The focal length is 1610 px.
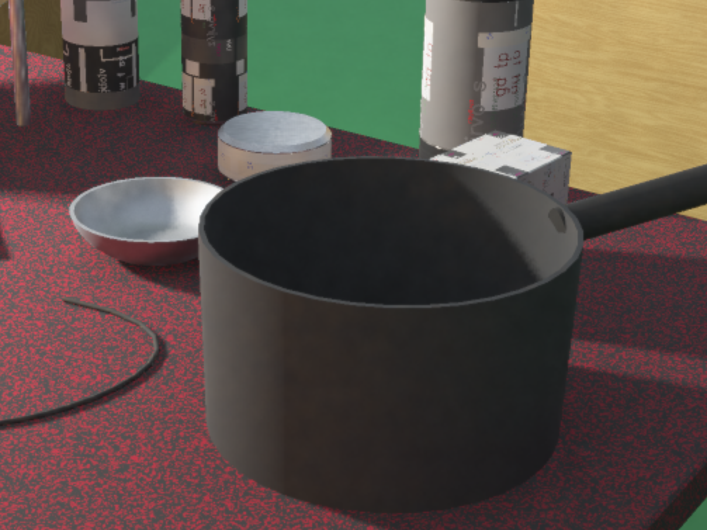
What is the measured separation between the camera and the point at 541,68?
251.5 centimetres

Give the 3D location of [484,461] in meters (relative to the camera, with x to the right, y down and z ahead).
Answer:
(0.065, 0.098, 0.797)

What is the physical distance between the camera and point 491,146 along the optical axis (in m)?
1.047

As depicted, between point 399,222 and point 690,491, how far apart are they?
0.754ft

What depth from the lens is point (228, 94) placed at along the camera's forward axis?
4.251ft

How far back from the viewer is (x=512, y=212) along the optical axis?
90.4 centimetres

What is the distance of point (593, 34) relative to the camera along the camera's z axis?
2.446 m

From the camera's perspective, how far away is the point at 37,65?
1.441 metres

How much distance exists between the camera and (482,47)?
111.8cm

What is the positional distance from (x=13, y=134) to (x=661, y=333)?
56.2 cm

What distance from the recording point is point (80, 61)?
1.320 metres

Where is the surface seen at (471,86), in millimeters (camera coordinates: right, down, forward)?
(83, -125, 1131)

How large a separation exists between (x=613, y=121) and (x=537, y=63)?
15.1 centimetres

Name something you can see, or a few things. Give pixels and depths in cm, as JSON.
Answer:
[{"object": "can", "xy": [270, 142], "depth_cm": 117.4}, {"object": "bottle", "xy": [99, 6], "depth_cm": 129.9}, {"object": "pot", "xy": [413, 369], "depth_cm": 76.0}]
